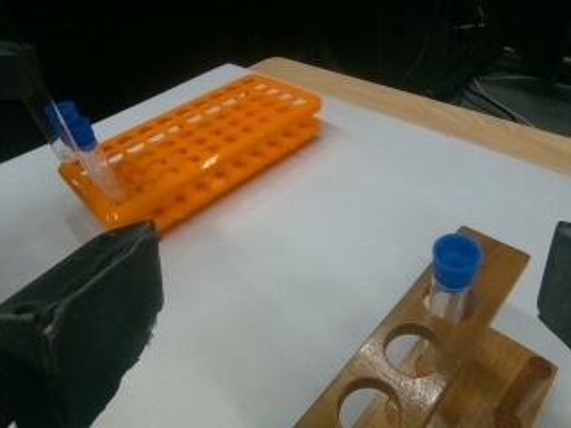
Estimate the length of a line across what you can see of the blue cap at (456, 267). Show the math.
Physical span: about 2.0 cm
Edge pixels: (456, 234), (456, 289)
Apparent span = 289 - 234 = 55 px
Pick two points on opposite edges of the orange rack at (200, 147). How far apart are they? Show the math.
Physical span: about 24.1 cm
Edge pixels: (89, 209), (305, 91)
Apparent span = sqrt((305 - 89)^2 + (209 - 91)^2) = 246 px
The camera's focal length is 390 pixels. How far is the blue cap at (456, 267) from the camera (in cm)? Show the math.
Depth = focal length * physical span / apparent span = 390 * 2.0 / 55 = 14.2 cm
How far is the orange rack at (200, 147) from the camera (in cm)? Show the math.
Depth = focal length * physical span / apparent span = 390 * 24.1 / 246 = 38.2 cm
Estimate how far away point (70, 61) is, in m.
0.943
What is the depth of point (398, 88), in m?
1.628
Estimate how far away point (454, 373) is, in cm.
14.6
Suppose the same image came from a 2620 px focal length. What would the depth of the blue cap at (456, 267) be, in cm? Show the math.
Depth = focal length * physical span / apparent span = 2620 * 2.0 / 55 = 95.3 cm
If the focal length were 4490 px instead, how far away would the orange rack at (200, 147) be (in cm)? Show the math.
Depth = focal length * physical span / apparent span = 4490 * 24.1 / 246 = 439.9 cm
